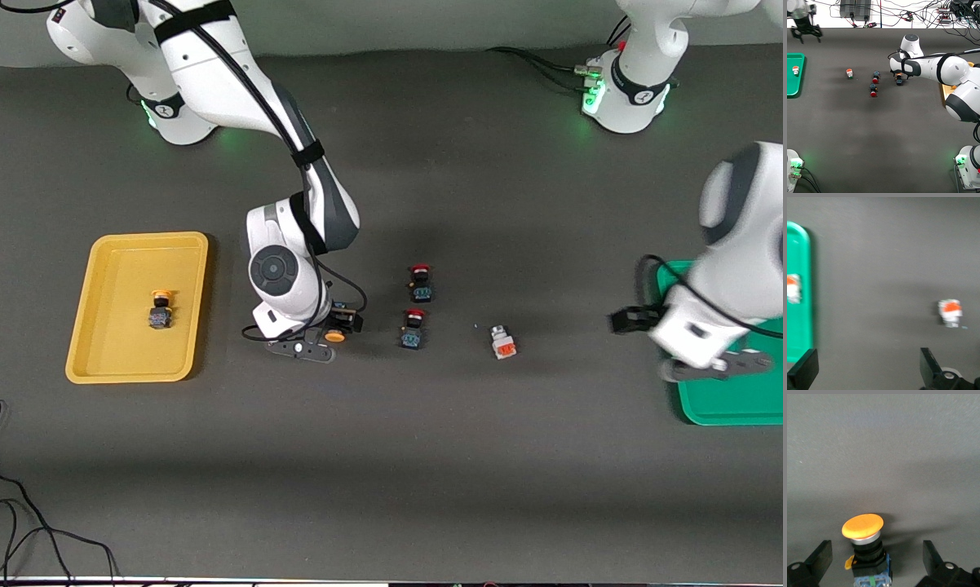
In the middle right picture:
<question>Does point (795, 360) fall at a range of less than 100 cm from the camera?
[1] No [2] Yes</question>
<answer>[2] Yes</answer>
